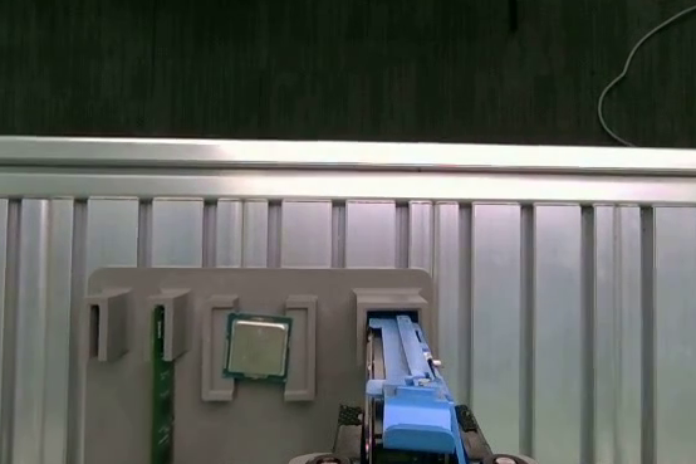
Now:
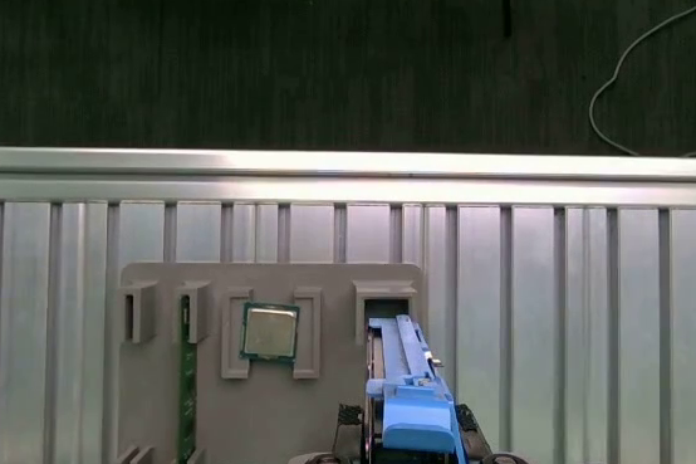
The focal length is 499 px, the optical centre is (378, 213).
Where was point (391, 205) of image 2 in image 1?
[396, 202]
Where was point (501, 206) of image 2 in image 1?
[522, 204]
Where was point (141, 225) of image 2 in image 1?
[112, 225]
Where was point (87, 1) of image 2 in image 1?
out of view
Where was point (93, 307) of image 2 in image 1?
[57, 318]
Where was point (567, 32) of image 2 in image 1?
[575, 25]
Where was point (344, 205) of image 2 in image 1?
[344, 202]
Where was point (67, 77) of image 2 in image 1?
[56, 71]
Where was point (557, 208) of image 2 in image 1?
[584, 205]
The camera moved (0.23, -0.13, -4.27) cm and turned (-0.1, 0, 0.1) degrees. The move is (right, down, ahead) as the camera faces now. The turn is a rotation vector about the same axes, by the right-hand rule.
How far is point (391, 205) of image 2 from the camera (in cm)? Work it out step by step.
Match in image 1: (396, 202)
Lens distortion: small
Corrected for the turn = (396, 202) rotated by (0.1, 0, -0.1) degrees = (396, 201)
Shift in x = 396 − 391 = 5 px, too small to triangulate
Depth by eye ≈ 35.7 cm
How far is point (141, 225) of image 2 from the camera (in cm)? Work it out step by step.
Match in image 1: (112, 225)
Lens distortion: small
Corrected for the turn = (112, 225) rotated by (0.1, 0, -0.1) degrees = (112, 225)
Shift in x = 112 − 141 = -29 px
Pixels from centre = 112 − 378 = -266 px
Depth = (focal length × move right − pixels from centre × move ahead) ÷ shift = (499 × 0.23 − (-266) × (-4.27)) ÷ (-29) = (114.77 − 1135.82) ÷ (-29) = -1021.05 ÷ (-29) = 35.2 cm
